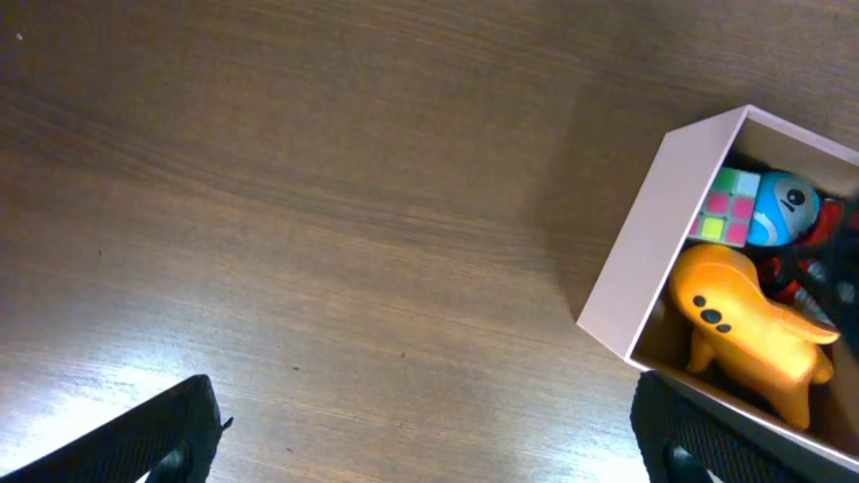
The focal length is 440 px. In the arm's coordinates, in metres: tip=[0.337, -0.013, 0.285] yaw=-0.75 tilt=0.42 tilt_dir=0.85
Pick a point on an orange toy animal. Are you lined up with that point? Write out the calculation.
Orange toy animal: at (753, 334)
Where the gripper would land: (436, 268)
Offset right in the picture ~ 0.238 m
Offset up in the picture ~ -0.041 m
Picture right, in the arm's axes = (cos(yaw), sin(yaw)) = (cos(-0.75), sin(-0.75)) = (0.732, -0.682)
Picture up, in the arm's axes = (-sin(yaw), cos(yaw)) = (0.682, 0.732)
Move = offset right * picture right + offset up * picture up = 0.238 * (0.732, -0.682) + (-0.041) * (0.682, 0.732) = (0.146, -0.192) m
New position = tip + move = (0.337, -0.013) + (0.146, -0.192) = (0.483, -0.205) m
Length of the move = sqrt(0.146**2 + (-0.192)**2) = 0.241 m
Lined up (within 0.02 m)? 0.241 >= 0.02, so no
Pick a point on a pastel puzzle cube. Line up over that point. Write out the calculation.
Pastel puzzle cube: at (722, 219)
Where the gripper would land: (436, 268)
Offset right in the picture ~ 0.218 m
Offset up in the picture ~ 0.045 m
Picture right, in the arm's axes = (cos(yaw), sin(yaw)) = (cos(-0.75), sin(-0.75)) = (0.732, -0.682)
Picture up, in the arm's axes = (-sin(yaw), cos(yaw)) = (0.682, 0.732)
Move = offset right * picture right + offset up * picture up = 0.218 * (0.732, -0.682) + 0.045 * (0.682, 0.732) = (0.190, -0.116) m
New position = tip + move = (0.337, -0.013) + (0.190, -0.116) = (0.527, -0.129) m
Length of the move = sqrt(0.190**2 + (-0.116)**2) = 0.223 m
Lined up already (within 0.02 m)? 0.223 >= 0.02, so no
